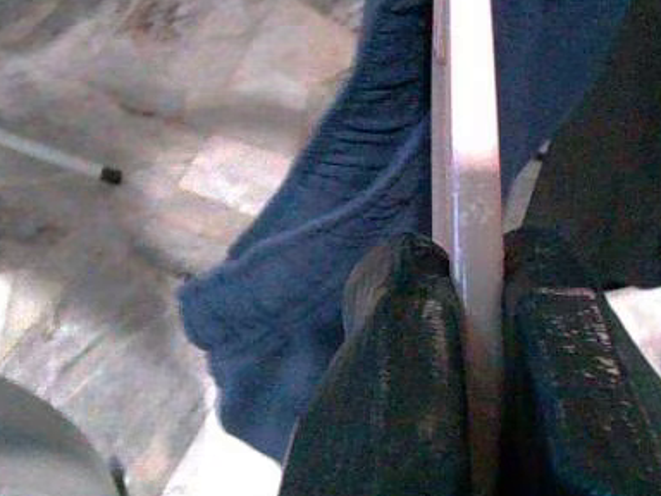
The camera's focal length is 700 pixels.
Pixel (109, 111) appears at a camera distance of 1.245 m.
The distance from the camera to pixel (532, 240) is 0.081 m.
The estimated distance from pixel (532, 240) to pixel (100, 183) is 1.125 m.
